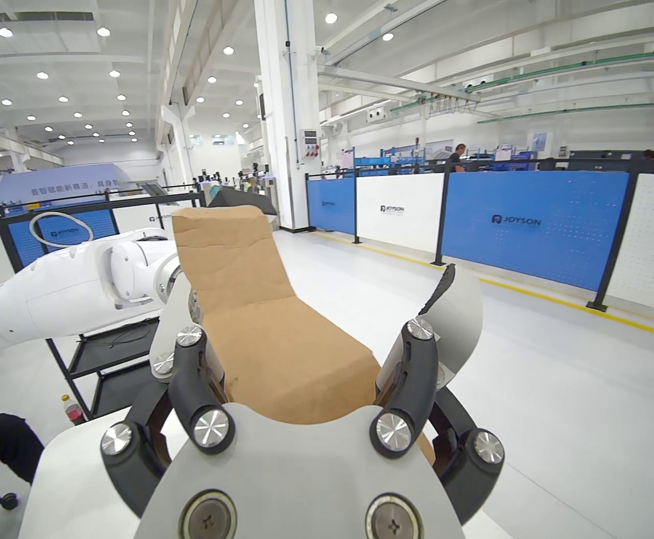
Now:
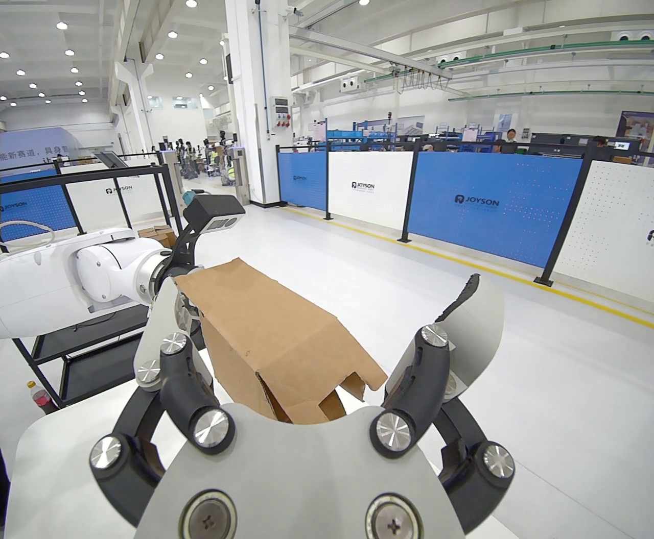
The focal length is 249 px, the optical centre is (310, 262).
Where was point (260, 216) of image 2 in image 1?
[289, 240]
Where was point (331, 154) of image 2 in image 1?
[359, 179]
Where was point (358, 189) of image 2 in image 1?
[387, 212]
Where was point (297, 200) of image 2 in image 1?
[325, 225]
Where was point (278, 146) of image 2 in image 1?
[307, 174]
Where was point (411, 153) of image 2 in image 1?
[441, 174]
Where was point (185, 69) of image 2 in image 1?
[223, 110]
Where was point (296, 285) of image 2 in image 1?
[325, 309]
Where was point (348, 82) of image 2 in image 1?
[375, 113]
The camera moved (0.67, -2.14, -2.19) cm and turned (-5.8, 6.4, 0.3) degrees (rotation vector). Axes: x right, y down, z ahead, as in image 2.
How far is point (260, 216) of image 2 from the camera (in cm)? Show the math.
Same point in image 1: (289, 240)
Lens distortion: small
Corrected for the turn = (289, 240) rotated by (5.8, -6.4, -0.3) degrees = (260, 214)
Shift in y = 214 - 216 = -2 px, too small to triangulate
Depth by eye ≈ 416.8 cm
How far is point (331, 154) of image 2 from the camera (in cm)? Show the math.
Same point in image 1: (359, 179)
Lens distortion: small
Corrected for the turn = (359, 179) rotated by (5.8, -6.4, -0.3) degrees = (331, 151)
Shift in y = 151 - 154 = -3 px, too small to triangulate
Depth by eye ≈ 358.7 cm
